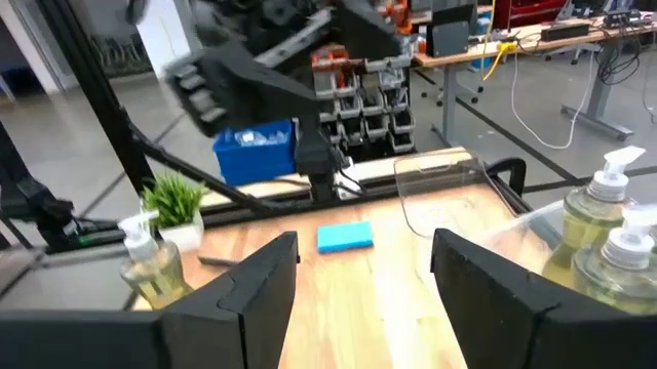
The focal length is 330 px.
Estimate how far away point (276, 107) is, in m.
0.209
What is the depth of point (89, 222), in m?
0.798
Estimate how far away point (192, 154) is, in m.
3.249
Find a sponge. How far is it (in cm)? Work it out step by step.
Position in the image: (345, 236)
Endpoints: (318, 240), (372, 232)
Apparent size = sqrt((372 - 318)**2 + (240 - 232)**2) = 55 px
Physical size ~ 10.5 cm
Depth = focal length * physical size / apparent size = 330 * 10.5 / 55 = 63.0 cm
